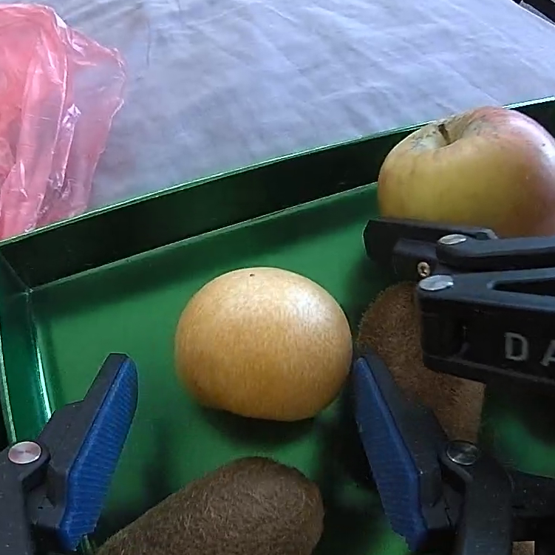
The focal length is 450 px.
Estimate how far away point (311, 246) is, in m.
0.18
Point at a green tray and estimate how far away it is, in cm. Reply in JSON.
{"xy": [120, 229], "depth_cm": 16.8}
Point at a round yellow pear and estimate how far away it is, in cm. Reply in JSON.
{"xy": [262, 344], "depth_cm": 11.0}
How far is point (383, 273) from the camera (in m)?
0.17
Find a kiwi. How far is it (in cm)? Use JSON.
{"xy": [209, 547], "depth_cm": 9.1}
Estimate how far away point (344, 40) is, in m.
0.28
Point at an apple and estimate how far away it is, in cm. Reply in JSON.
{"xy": [479, 174], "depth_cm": 12.3}
